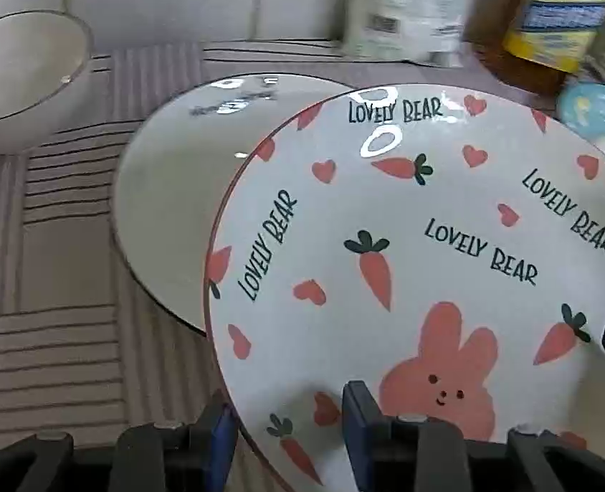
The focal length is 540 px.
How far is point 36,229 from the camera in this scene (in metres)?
0.29

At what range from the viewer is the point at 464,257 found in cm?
20.3

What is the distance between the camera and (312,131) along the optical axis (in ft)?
0.66

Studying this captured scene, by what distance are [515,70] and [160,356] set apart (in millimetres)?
377

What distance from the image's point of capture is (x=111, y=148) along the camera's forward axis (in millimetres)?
329

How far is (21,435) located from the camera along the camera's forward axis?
0.730ft

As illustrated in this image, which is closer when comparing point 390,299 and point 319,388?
point 319,388

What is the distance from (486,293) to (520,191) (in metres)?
0.05

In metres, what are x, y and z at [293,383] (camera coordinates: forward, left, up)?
(0.159, 0.003, -0.041)

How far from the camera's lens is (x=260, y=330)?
0.16m

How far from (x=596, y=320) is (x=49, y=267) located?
0.27m

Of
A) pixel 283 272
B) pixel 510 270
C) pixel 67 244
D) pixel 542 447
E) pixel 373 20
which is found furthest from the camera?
pixel 373 20

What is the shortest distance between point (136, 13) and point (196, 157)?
0.528 ft

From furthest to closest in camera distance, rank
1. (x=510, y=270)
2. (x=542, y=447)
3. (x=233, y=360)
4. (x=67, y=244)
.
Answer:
(x=67, y=244) → (x=510, y=270) → (x=233, y=360) → (x=542, y=447)

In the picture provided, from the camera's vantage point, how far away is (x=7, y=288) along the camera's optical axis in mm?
265

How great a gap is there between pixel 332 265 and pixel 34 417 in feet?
0.54

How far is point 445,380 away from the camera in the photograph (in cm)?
17.4

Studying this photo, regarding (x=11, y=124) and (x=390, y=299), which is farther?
(x=11, y=124)

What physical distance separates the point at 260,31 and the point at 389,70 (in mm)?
111

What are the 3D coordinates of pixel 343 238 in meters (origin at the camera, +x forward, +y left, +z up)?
(0.196, -0.015, 0.003)

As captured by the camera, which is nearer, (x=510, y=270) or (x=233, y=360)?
(x=233, y=360)

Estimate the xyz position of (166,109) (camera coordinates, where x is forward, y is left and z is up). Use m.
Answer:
(0.303, 0.079, 0.081)

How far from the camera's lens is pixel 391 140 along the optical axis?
216 mm
